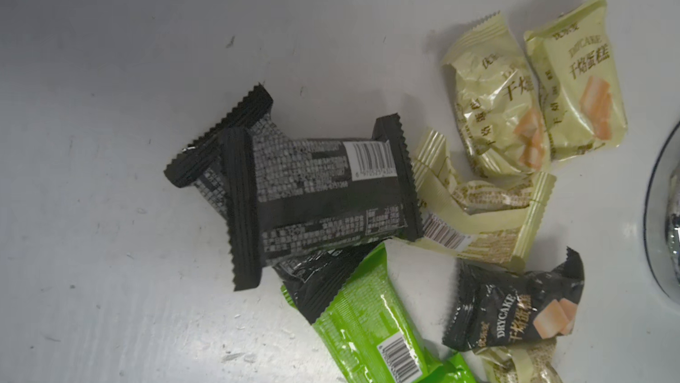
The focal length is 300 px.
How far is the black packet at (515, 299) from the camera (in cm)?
17.6
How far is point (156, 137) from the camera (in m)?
0.141
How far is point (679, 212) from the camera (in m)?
0.211
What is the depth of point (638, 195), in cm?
22.1
